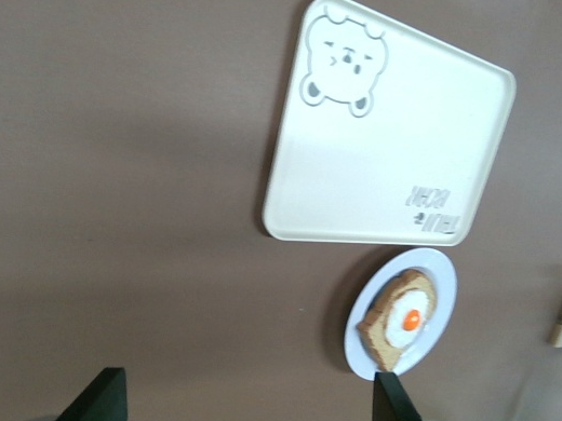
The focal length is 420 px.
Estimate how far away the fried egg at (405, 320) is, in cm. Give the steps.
Actual span ≈ 8.9 cm
Edge pixels: (396, 347), (417, 289)
Span in the image = √((417 - 396)² + (347 - 289)²) = 62 px
Distance from the camera = focal length × actual span / span in the image = 420 × 8.9 / 62 = 60.3 cm
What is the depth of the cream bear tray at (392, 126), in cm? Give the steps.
Actual span ≈ 27.0 cm
Edge pixels: (368, 242), (414, 29)
Span in the image = √((414 - 368)² + (242 - 29)²) = 218 px
Distance from the camera = focal length × actual span / span in the image = 420 × 27.0 / 218 = 52.0 cm
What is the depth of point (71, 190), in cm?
37.2
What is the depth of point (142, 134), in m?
0.386
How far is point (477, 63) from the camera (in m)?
0.562
